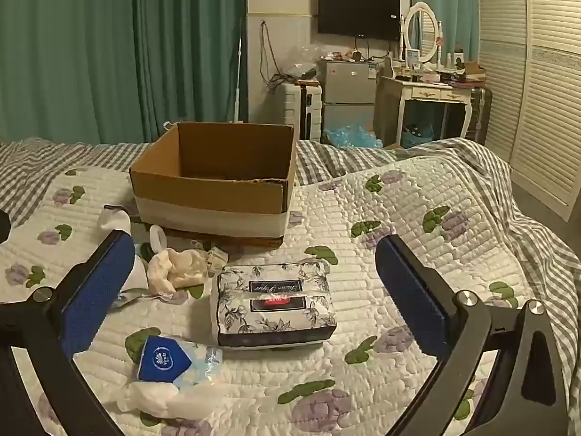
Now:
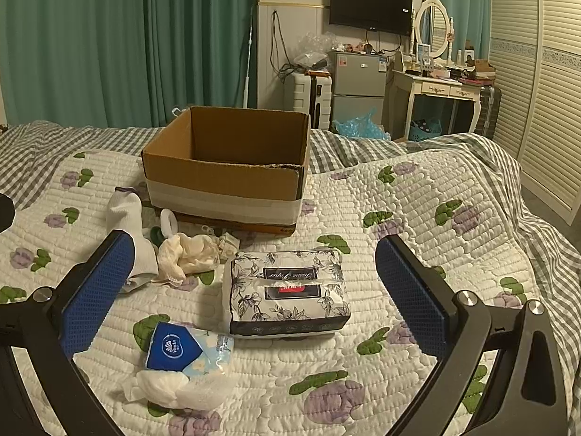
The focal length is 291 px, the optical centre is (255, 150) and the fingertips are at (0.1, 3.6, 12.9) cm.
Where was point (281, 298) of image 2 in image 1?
[267, 311]
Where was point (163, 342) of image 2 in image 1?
[153, 355]
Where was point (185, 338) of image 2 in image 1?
[175, 350]
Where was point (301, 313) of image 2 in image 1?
[287, 325]
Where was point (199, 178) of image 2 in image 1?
[187, 194]
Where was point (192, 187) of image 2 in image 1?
[180, 203]
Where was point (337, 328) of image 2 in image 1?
[324, 338]
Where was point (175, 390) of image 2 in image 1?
[165, 401]
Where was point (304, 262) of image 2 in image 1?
[289, 275]
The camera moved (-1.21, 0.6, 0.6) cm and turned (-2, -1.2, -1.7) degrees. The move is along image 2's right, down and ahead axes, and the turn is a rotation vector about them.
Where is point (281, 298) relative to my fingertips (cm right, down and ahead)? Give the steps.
Same point in image 1: (267, 311)
Lens distortion: too large to triangulate
Depth: about 23.9 cm
Right of the camera: about 2.4 cm
Down from the camera: about 13.5 cm
Offset = (right, down, depth) - fingertips = (2.4, 13.5, 23.9) - (0.1, 3.6, 12.9) = (2.3, 9.9, 11.0) cm
Between the fingers? no
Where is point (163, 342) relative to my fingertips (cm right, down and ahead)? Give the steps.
Same point in image 1: (153, 355)
Lens distortion: too large to triangulate
Depth: about 21.0 cm
Right of the camera: about -8.3 cm
Down from the camera: about 17.3 cm
Offset = (right, down, depth) - fingertips = (-8.3, 17.3, 21.0) - (0.1, 3.6, 12.9) = (-8.4, 13.7, 8.1) cm
Between the fingers? no
